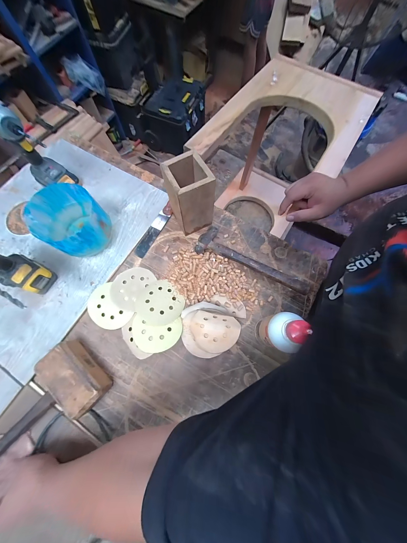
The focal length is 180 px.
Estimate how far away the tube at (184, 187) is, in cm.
46.3
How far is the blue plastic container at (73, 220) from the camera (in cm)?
47.0
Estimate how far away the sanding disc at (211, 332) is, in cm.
44.4
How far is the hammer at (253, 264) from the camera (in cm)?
48.5
